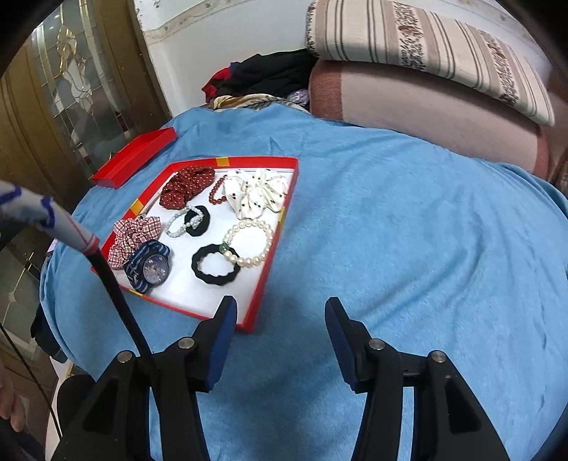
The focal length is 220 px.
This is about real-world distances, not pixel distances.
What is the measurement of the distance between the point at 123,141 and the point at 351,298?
1171 mm

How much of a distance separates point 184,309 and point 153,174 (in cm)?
37.5

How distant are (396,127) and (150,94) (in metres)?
1.16

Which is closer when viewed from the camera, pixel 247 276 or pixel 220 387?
pixel 220 387

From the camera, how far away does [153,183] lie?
1.155 feet

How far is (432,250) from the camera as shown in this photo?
0.721 feet

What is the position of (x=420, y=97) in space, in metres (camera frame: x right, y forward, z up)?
(0.345, 0.361, 0.363)

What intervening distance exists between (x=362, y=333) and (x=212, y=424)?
16.6cm

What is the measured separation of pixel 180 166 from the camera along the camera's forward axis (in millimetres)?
387

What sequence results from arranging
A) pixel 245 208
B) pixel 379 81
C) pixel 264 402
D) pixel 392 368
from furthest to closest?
pixel 379 81
pixel 245 208
pixel 264 402
pixel 392 368

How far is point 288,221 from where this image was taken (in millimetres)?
282

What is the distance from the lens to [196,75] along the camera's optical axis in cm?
80.5

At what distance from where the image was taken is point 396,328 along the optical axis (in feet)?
0.58

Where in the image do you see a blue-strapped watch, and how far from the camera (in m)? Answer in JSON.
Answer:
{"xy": [151, 266], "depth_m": 0.221}

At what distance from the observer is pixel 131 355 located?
64 millimetres

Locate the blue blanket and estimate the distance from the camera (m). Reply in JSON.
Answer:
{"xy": [390, 231], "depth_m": 0.249}

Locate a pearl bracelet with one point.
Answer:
[250, 240]

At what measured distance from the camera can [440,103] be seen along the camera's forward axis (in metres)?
0.34

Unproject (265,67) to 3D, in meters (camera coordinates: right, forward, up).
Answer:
(-0.049, 0.551, 0.595)

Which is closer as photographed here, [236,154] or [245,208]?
[245,208]

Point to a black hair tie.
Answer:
[215,264]
